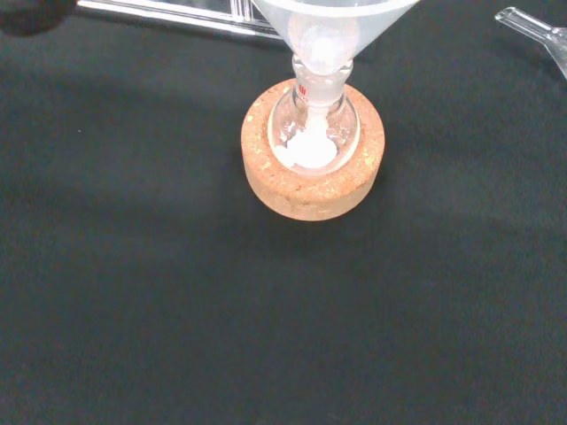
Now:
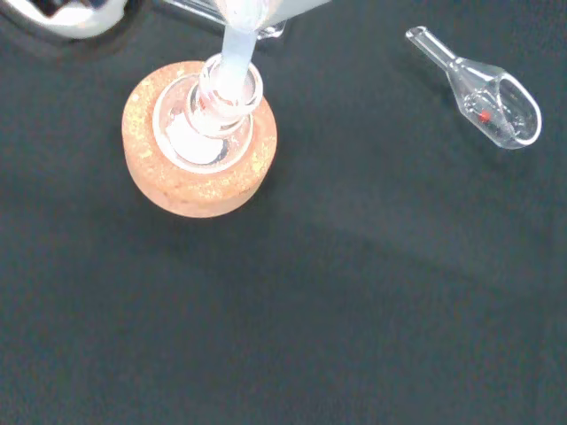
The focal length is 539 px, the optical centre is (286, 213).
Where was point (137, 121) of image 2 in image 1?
[254, 138]
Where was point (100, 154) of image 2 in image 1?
[224, 176]
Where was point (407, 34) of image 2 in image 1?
[497, 17]
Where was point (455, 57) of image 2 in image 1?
[551, 28]
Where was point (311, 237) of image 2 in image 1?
[433, 225]
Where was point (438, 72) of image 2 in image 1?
[537, 46]
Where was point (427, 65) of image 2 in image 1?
[523, 43]
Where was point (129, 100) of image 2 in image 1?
[245, 121]
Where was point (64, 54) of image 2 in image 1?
[181, 95]
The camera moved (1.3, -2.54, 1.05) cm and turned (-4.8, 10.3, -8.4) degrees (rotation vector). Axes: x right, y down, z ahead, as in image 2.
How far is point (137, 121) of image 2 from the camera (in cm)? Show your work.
Same point in image 1: (254, 138)
Lens distortion: small
Without the rotation = (254, 138) rotated by (4.8, -10.3, 8.4) degrees = (169, 77)
Parallax in y = 77 − 121 = -44 px
Pixels from centre = 77 − 213 = -136 px
Depth = (focal length × move down − pixels from centre × move ahead) / parallax = (539 × (-2.54) − (-136) × 1.05) / (-44) = (-1369.06 − (-142.8)) / (-44) = -1226.26 / (-44) = 27.9 cm
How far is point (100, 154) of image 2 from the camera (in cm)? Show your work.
Same point in image 1: (224, 176)
Lens distortion: small
Without the rotation = (224, 176) rotated by (4.8, -10.3, 8.4) degrees = (132, 112)
Parallax in y = 112 − 154 = -42 px
Pixels from centre = 112 − 213 = -101 px
Depth = (focal length × move down − pixels from centre × move ahead) / parallax = (539 × (-2.54) − (-101) × 1.05) / (-42) = (-1369.06 − (-106.05)) / (-42) = -1263.01 / (-42) = 30.1 cm
